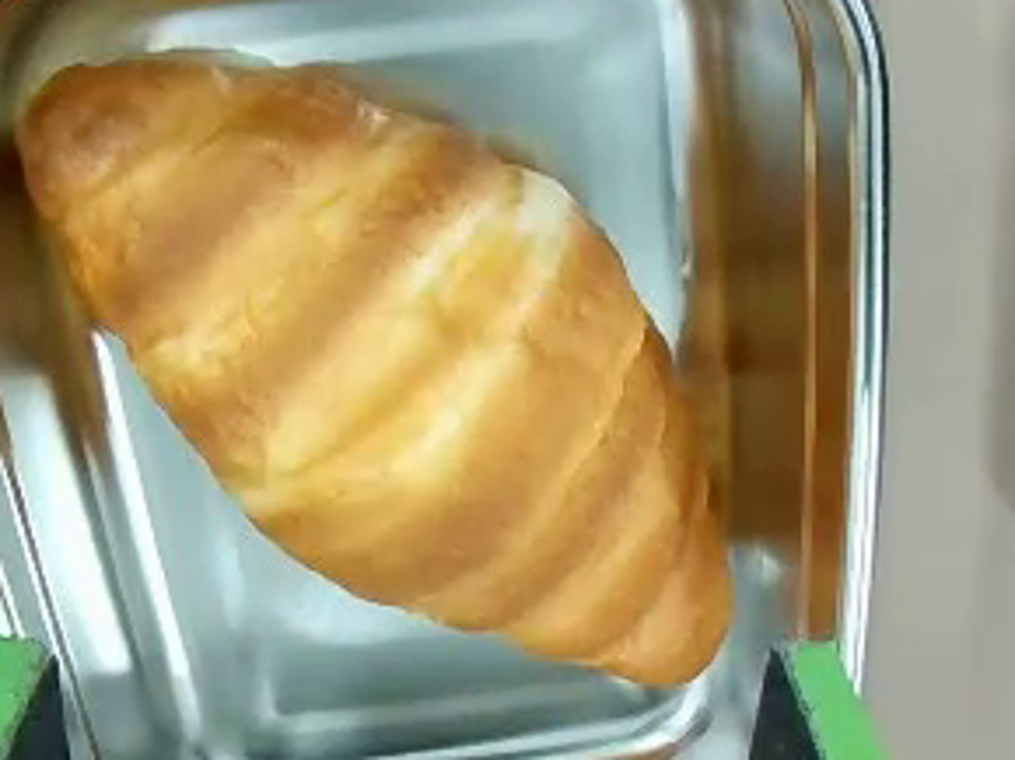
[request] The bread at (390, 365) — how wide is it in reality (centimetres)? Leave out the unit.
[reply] 7
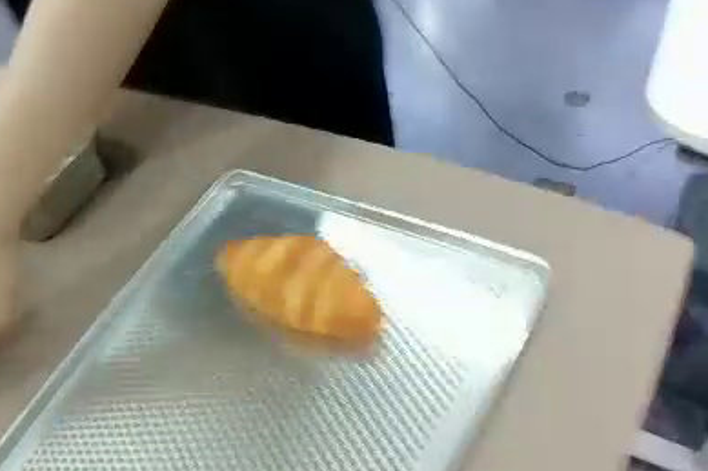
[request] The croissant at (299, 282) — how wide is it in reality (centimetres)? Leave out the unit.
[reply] 7
